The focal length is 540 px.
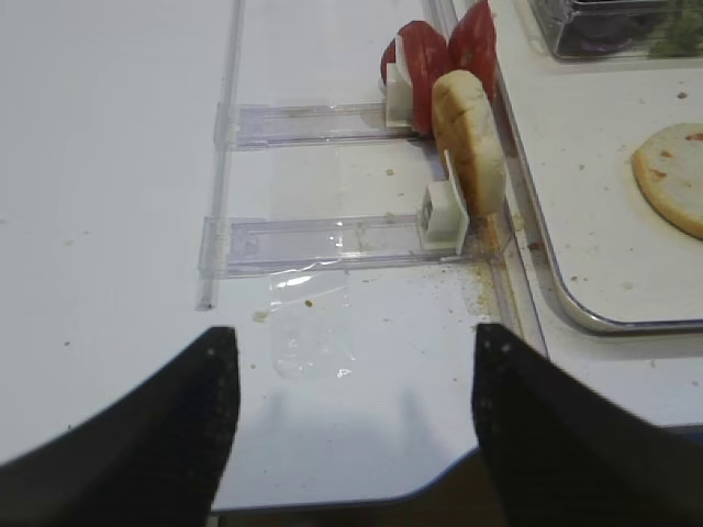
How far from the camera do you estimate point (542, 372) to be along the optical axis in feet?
0.305

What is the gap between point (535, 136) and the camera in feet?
1.222

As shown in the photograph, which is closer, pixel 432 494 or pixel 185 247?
pixel 432 494

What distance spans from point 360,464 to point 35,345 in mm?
186

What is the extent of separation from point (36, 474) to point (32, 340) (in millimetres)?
270

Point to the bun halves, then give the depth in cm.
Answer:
[471, 154], 26.9 cm

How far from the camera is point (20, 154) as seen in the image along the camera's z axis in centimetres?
37.3

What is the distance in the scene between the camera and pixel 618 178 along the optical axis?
1.154 feet

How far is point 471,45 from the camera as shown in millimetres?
350

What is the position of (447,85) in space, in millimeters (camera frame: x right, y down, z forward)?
(51, -82, 289)

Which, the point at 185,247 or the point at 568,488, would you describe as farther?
the point at 185,247

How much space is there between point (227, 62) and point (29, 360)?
10.05 inches

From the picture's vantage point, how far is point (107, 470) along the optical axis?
6.4 centimetres

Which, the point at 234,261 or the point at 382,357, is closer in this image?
the point at 382,357

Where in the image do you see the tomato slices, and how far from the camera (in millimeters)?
[434, 56], 338 millimeters

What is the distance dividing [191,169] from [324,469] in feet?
0.690

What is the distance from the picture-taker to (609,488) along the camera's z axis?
6.2 cm

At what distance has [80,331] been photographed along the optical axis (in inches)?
11.71

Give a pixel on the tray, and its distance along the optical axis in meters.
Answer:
[571,309], 0.292 meters

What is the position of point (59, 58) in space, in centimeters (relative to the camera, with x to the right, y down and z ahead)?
(-23.2, -14.2, 42.9)
